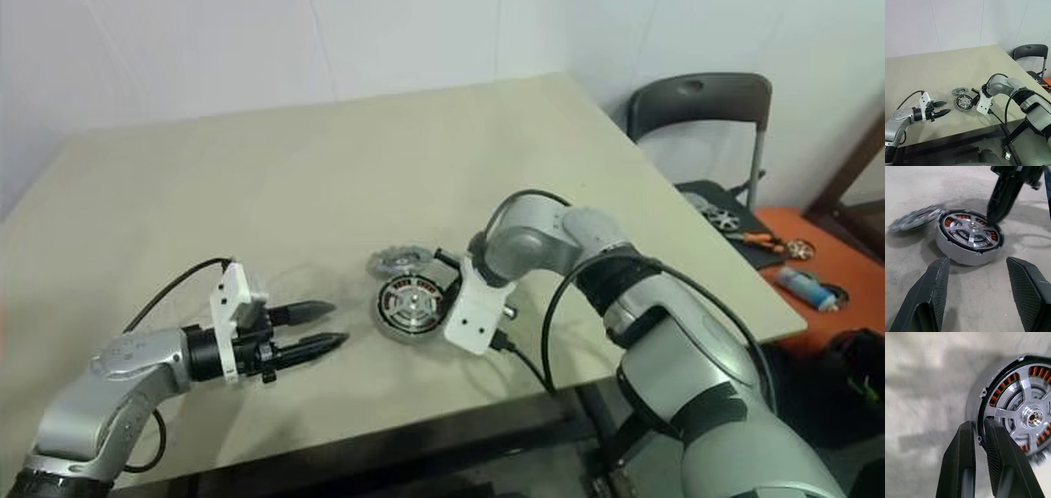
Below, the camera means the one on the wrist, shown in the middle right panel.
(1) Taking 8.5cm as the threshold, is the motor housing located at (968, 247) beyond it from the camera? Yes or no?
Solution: yes
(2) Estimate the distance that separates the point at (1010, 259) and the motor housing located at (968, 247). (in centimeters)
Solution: 5.6cm
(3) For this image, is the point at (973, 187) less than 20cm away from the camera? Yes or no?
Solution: no
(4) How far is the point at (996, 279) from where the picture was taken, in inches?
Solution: 6.3in
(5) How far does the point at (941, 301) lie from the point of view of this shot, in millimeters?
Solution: 75mm
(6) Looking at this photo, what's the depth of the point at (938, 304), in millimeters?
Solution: 69mm
